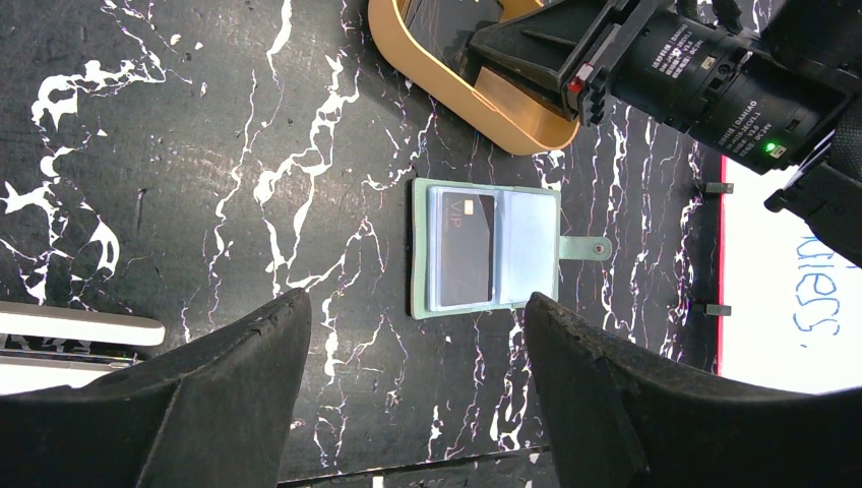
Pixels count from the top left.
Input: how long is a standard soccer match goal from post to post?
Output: 7.32 m (8 yards)
Input: Align with the spot at (x=71, y=329): left or right?
Output: Left, I think.
Input: Is the card holder at (x=482, y=249) inside 10 centimeters of the manipulator's finger tips? True or false?
Output: False.
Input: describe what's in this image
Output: A wrist camera looks down at a black marble-patterned surface with an open green card holder, a tan open container with a second robot gripper reaching into it, a whiteboard with blue writing on the right, and a pale object at the left edge.
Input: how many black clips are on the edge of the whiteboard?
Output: There are two black clips on its edge.
